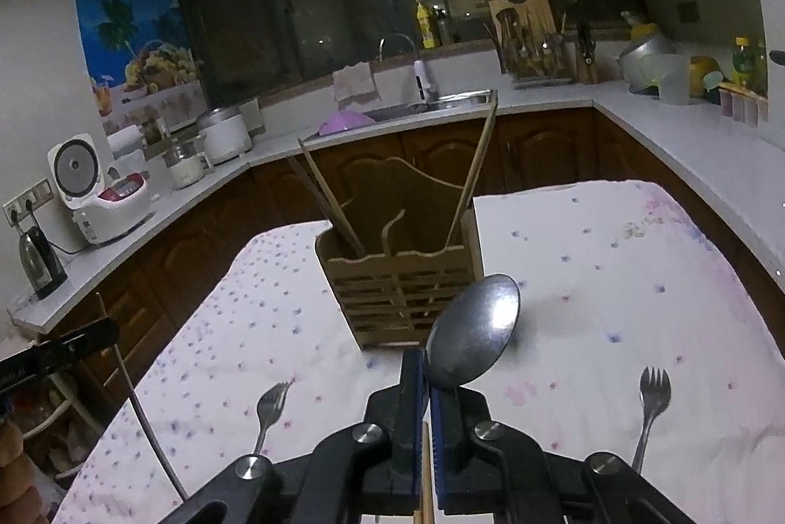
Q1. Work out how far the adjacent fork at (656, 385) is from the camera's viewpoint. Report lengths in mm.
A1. I'd estimate 269 mm.

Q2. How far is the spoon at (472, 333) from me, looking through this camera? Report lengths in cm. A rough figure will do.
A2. The spoon at (472, 333) sits about 10 cm away.

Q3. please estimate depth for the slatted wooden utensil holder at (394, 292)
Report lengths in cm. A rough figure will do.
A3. Close to 36 cm.

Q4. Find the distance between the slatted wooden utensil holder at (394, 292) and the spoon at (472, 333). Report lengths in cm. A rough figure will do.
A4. My estimate is 26 cm.

